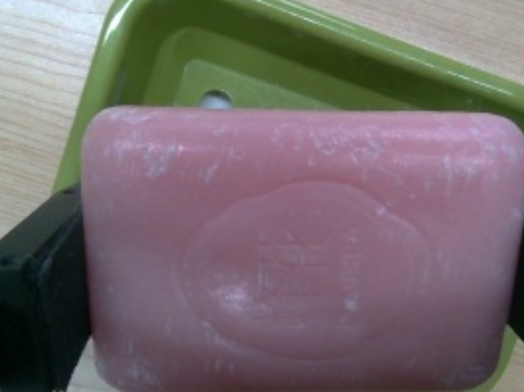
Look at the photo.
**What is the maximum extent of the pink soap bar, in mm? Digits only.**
72

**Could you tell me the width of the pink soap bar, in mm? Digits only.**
47

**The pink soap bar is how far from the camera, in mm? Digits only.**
69

